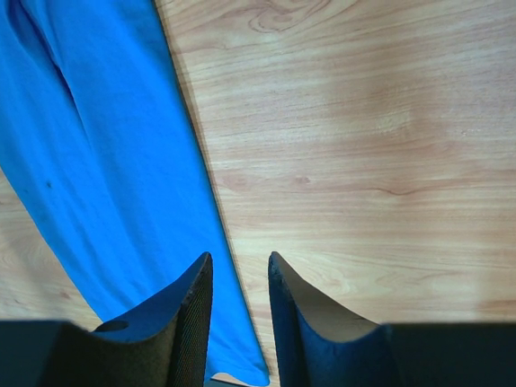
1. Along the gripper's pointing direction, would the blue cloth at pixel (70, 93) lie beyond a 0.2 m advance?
nope
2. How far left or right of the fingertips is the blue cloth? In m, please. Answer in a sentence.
Measured left/right from the fingertips, the blue cloth sits 0.128 m to the left.
